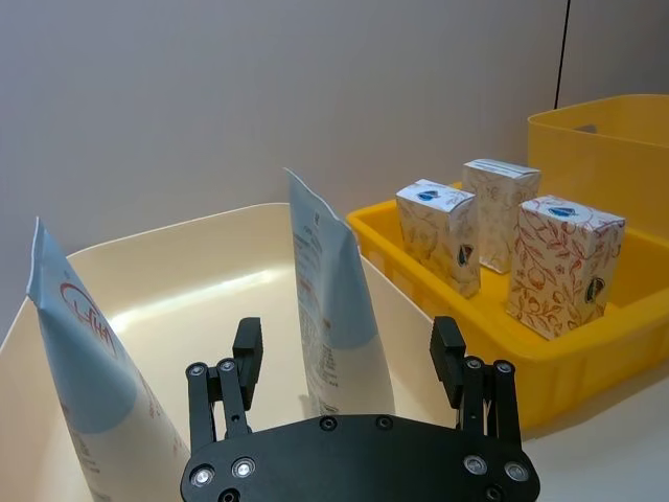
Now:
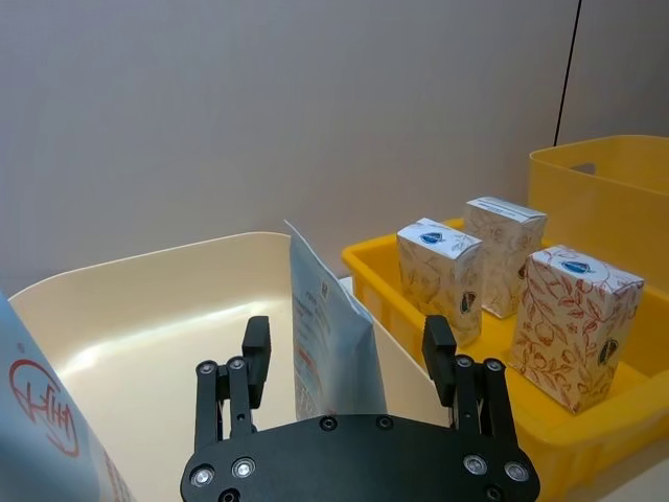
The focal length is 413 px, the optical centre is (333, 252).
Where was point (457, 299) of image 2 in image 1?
[453, 251]
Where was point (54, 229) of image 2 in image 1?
[82, 206]
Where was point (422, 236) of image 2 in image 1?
[419, 195]
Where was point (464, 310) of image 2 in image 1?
[462, 262]
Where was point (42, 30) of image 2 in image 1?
[61, 21]
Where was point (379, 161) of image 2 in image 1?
[380, 131]
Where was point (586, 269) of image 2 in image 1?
[571, 212]
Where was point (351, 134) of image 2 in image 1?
[351, 106]
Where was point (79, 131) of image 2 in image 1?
[99, 113]
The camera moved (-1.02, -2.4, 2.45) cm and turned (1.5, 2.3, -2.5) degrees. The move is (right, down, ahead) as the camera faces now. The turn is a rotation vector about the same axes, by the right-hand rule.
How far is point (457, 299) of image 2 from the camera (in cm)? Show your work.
In image 1: (453, 251)
Lens distortion: small
With the camera's turn undone = (453, 251) rotated by (-1.5, -2.3, 2.5) degrees = (435, 267)
Shift in y = 267 - 299 = -32 px
Pixels from centre = 267 - 252 = 15 px
Depth = (focal length × move down - pixels from centre × move ahead) / shift = (413 × (-2.4) - 15 × 2.45) / (-32) = (-991.2 - 36.75) / (-32) = -1027.95 / (-32) = 32.1 cm
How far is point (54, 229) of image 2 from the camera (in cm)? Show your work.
In image 1: (82, 206)
Lens distortion: small
With the camera's turn undone = (82, 206) rotated by (-1.5, -2.3, 2.5) degrees = (62, 204)
Shift in y = 204 - 229 = -25 px
Pixels from centre = 204 - 252 = -48 px
Depth = (focal length × move down - pixels from centre × move ahead) / shift = (413 × (-2.4) - (-48) × 2.45) / (-25) = (-991.2 - (-117.6)) / (-25) = -873.6 / (-25) = 34.9 cm
